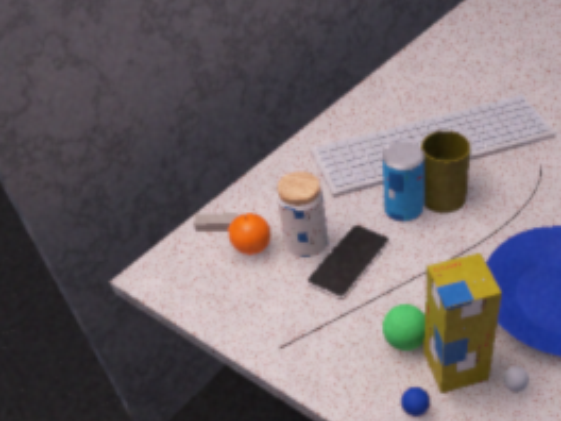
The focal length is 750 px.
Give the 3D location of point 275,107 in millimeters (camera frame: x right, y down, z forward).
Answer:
(-7, -211, 1616)

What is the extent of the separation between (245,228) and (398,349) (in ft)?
1.020

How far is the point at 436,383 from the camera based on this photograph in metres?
1.002

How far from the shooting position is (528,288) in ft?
3.606

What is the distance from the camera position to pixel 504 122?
1.371 m

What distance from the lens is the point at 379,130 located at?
1396mm

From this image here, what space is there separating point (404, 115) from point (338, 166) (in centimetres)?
20.4

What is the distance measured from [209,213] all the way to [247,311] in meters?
0.210

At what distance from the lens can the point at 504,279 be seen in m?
1.109

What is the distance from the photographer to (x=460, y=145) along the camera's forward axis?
1.224 metres

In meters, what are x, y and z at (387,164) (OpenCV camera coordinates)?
(0.165, -0.072, 1.167)

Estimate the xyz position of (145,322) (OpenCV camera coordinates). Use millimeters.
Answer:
(-268, 226, 1572)

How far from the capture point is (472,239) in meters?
1.192

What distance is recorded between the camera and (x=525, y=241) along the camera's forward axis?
3.772ft

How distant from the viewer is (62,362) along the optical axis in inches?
76.23
